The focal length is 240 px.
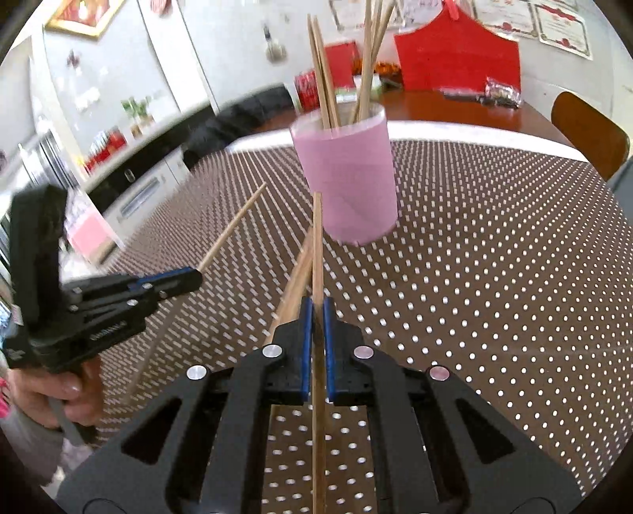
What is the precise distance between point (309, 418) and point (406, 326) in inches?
3.55

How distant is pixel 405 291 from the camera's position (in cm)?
17.2

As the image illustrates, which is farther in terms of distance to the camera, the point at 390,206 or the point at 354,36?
the point at 354,36

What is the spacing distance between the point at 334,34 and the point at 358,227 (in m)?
0.965

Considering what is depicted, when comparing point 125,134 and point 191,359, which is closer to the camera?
point 191,359

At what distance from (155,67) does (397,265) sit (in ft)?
5.873

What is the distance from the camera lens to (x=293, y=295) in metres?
0.194

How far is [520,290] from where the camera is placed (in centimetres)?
13.8

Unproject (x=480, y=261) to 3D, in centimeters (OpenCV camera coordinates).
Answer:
(13.4, 1.5, 16.8)

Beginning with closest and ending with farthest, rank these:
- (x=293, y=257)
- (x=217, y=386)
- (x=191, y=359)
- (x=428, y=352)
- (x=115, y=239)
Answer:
(x=217, y=386)
(x=428, y=352)
(x=191, y=359)
(x=293, y=257)
(x=115, y=239)

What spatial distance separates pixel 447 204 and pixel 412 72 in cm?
64.4

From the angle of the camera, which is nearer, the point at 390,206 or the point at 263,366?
the point at 263,366

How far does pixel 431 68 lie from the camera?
1.787 ft

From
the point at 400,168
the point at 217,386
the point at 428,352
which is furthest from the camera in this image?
the point at 400,168

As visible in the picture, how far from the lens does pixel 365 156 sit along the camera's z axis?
0.565ft

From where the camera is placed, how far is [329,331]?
92 mm

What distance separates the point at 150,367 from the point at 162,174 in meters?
1.134

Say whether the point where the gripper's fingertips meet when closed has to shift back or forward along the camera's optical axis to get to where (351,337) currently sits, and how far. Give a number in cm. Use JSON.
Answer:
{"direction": "back", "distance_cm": 4.0}

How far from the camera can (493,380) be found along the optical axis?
0.105m

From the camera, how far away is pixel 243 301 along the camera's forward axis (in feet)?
0.684

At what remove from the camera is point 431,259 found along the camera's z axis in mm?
185

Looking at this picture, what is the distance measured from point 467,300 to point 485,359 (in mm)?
48

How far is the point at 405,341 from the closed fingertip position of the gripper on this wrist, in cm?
6.7

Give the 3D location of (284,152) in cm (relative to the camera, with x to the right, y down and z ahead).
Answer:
(-6.2, -17.0, 42.9)

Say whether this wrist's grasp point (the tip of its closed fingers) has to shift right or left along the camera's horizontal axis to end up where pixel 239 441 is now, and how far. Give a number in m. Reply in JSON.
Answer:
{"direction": "left", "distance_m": 0.019}

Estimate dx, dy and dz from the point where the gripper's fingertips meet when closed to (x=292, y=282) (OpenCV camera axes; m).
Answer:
(-0.022, -0.004, 0.077)

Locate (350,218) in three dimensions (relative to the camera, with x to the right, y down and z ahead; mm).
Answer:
(28, -22, 209)
